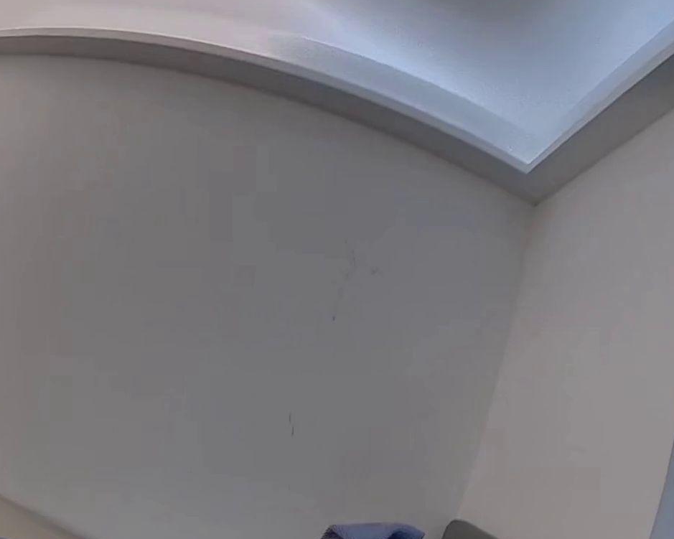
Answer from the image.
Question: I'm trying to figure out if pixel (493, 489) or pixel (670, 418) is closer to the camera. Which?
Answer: pixel (670, 418)

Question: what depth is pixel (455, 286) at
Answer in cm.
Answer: approximately 151 centimetres

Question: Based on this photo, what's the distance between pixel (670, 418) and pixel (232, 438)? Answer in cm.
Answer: approximately 125 centimetres

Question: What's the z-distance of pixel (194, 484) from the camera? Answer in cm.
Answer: approximately 115 centimetres

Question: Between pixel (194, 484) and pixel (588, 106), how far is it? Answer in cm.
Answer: approximately 188 centimetres

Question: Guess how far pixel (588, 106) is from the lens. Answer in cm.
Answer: approximately 123 centimetres

